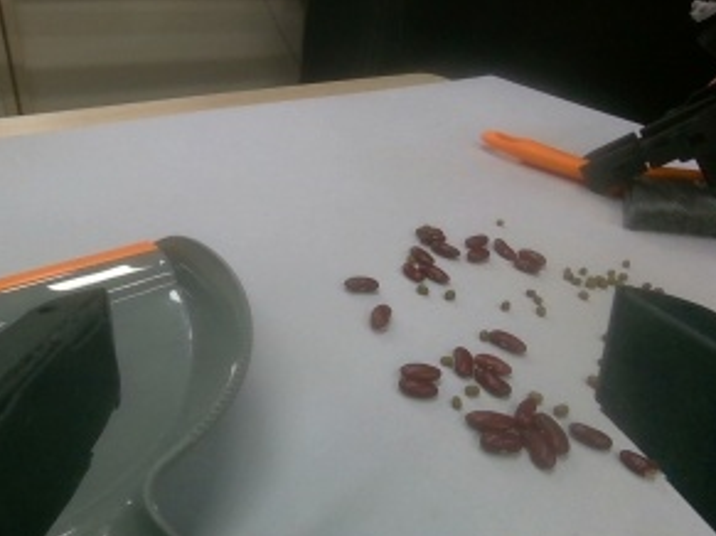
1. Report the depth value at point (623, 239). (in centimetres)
35.8 cm from the camera.
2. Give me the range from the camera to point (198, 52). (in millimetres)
I'd say 1518 mm.
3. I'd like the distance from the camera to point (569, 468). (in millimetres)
193 mm.
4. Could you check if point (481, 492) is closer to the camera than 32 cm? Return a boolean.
True
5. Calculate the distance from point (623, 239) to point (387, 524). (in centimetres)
About 27.0 cm.
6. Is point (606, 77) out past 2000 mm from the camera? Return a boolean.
False
